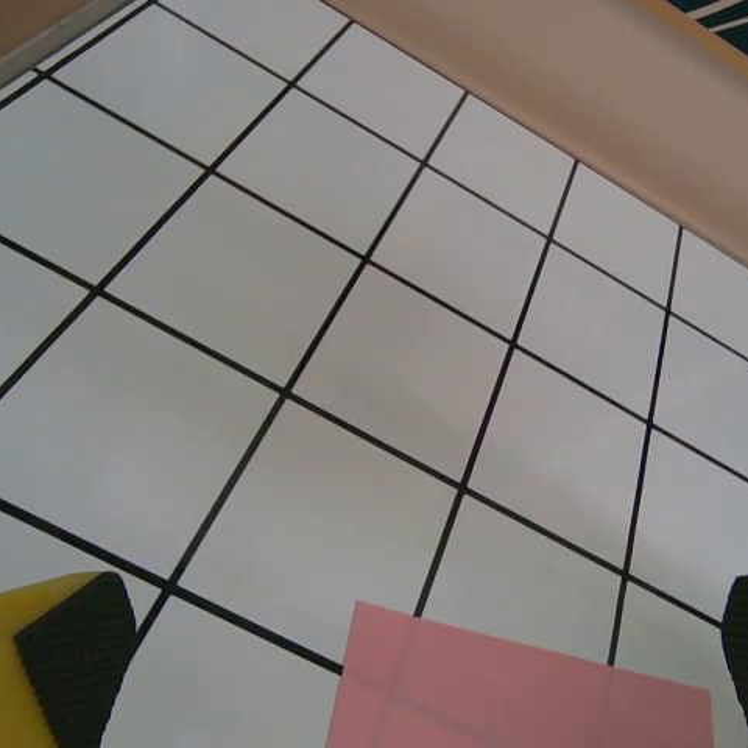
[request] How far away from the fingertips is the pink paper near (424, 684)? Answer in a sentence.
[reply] The pink paper near (424, 684) lies roughly 193 mm from the fingertips.
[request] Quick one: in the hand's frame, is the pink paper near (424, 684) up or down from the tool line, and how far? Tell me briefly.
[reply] Go 161 mm down.
